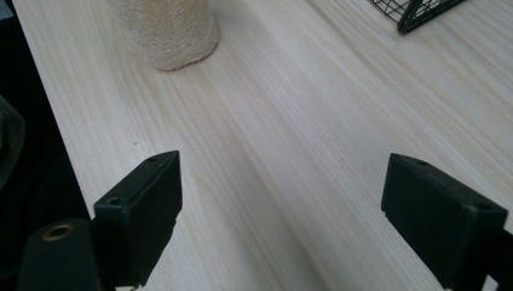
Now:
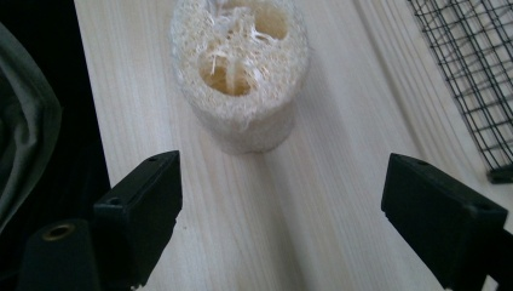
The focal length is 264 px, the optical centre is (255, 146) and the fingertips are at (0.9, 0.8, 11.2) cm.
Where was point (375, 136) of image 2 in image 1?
[294, 27]
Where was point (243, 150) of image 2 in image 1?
[179, 64]
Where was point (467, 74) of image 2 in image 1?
out of view
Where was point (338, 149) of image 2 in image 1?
[265, 45]
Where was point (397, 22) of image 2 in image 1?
out of view
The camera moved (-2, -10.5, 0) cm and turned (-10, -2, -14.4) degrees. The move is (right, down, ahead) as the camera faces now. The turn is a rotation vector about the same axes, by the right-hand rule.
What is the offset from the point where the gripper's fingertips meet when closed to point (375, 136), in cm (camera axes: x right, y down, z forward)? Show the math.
Same point in image 1: (294, 27)
Lens distortion: small
Corrected for the turn = (294, 27) rotated by (10, 2, 14.4) degrees = (345, -18)
Shift in y = -18 − 136 = -154 px
Pixels from centre = -18 − 146 = -164 px
Depth = (focal length × move down − pixels from centre × move ahead) ÷ shift = (264 × (-10.5) − (-164) × 0) ÷ (-154) = (-2772 − 0) ÷ (-154) = -2772 ÷ (-154) = 18.0 cm
Right of the camera = (x − centre x) × depth ÷ focal length = (375 − 255) × 18.0 ÷ 264 = 8.2 cm
Down from the camera = (y − centre y) × depth ÷ focal length = (136 − 146) × 18.0 ÷ 264 = -0.7 cm
From the fingertips = (right, down, depth) − fingertips = (8.2, -0.7, 18.0) − (0.9, 0.8, 11.2) = (7.3, -1.5, 6.8) cm
If I closed now, would that point be between the fingertips? no
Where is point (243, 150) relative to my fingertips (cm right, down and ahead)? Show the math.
Same point in image 1: (179, 64)
Lens distortion: small
Corrected for the turn = (179, 64) rotated by (10, 2, 14.4) degrees = (214, -6)
Shift in y = -6 − 150 = -156 px
Pixels from centre = -6 − 146 = -152 px
Depth = (focal length × move down − pixels from centre × move ahead) ÷ shift = (264 × (-10.5) − (-152) × 0) ÷ (-156) = (-2772 − 0) ÷ (-156) = -2772 ÷ (-156) = 17.8 cm
Right of the camera = (x − centre x) × depth ÷ focal length = (243 − 255) × 17.8 ÷ 264 = -0.8 cm
Down from the camera = (y − centre y) × depth ÷ focal length = (150 − 146) × 17.8 ÷ 264 = 0.3 cm
From the fingertips = (right, down, depth) − fingertips = (-0.8, 0.3, 17.8) − (0.9, 0.8, 11.2) = (-1.7, -0.5, 6.6) cm
If I closed now, would that point be between the fingertips? no
